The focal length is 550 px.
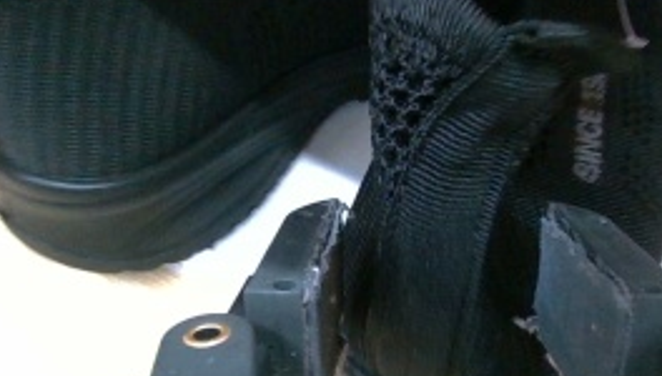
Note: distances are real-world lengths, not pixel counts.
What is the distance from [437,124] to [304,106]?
0.420ft

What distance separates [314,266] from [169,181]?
0.108 m

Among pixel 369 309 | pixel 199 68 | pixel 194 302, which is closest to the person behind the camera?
pixel 369 309

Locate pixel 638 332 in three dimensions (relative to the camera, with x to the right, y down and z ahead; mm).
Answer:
(42, 20, 68)

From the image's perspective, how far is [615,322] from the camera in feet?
0.234

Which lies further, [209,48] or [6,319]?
[6,319]

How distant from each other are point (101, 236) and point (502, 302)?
0.419ft

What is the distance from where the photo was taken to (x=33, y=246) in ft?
0.610

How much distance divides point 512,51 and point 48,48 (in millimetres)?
118

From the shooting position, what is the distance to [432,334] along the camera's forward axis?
0.337ft

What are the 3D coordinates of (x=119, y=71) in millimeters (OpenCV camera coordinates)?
(-58, -32, 161)

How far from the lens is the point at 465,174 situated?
0.094 m

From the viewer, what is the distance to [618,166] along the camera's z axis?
0.131 m

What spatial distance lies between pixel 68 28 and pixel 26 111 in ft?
0.083

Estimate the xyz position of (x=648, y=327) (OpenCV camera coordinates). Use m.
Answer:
(0.043, 0.019, 0.068)

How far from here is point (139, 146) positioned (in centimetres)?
17.1

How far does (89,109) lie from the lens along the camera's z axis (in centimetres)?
16.1

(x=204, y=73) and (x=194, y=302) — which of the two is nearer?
(x=204, y=73)

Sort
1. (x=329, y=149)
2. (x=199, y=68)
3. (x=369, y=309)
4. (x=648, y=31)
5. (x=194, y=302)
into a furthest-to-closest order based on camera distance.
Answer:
(x=329, y=149), (x=194, y=302), (x=199, y=68), (x=648, y=31), (x=369, y=309)

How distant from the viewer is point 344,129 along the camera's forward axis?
24.0 centimetres

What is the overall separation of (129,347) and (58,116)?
7.9 centimetres

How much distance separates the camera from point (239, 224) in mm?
211

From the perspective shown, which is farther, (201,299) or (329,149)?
(329,149)
